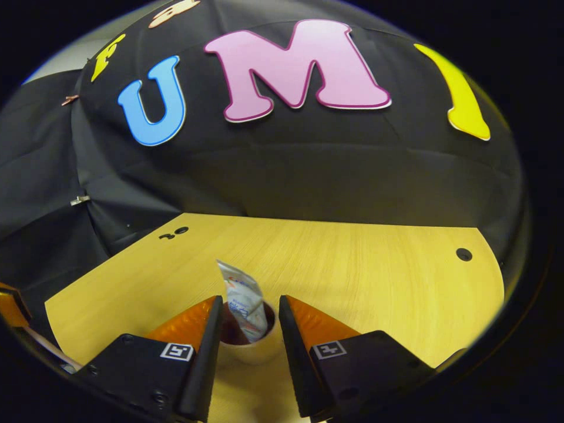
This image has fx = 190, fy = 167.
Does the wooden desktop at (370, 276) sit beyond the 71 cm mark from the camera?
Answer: nope
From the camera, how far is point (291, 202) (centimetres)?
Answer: 51.2 cm
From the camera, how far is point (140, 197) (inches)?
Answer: 26.0 in
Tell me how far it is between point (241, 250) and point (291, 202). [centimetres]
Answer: 19.7 cm
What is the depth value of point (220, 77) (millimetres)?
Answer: 312 mm
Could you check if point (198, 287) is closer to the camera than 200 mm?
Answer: nope
